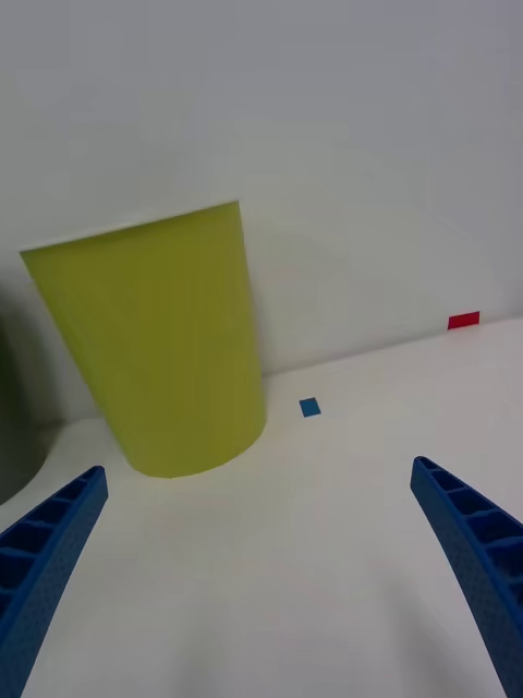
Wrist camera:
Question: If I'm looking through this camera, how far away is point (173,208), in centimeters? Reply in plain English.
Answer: That's 46.8 cm.

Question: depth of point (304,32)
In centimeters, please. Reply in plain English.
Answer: It's 41.8 cm away.

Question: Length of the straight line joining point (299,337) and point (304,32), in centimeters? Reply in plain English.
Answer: Close to 32.6 cm.

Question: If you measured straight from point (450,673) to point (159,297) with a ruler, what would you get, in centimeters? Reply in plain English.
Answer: Close to 28.8 cm.

